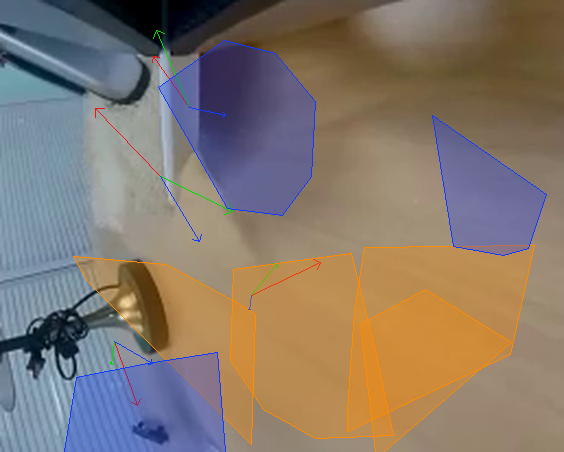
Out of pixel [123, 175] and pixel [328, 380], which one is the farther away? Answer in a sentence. Comparing pixel [123, 175] with pixel [328, 380], the object at greater depth is pixel [328, 380].
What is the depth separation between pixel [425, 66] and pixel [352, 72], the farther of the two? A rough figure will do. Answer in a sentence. Along the optical axis, pixel [352, 72] lies beyond pixel [425, 66] by 2 centimeters.
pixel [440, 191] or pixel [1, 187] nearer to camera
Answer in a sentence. Between pixel [440, 191] and pixel [1, 187], the one that comes first in depth is pixel [440, 191].
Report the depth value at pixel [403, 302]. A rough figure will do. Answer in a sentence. Pixel [403, 302] sits 14 centimeters from the camera.
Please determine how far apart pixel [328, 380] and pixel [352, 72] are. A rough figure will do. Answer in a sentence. Pixel [328, 380] and pixel [352, 72] are 16 centimeters apart.
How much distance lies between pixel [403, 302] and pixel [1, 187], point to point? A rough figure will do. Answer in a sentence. The real-world distance between pixel [403, 302] and pixel [1, 187] is approximately 144 centimeters.
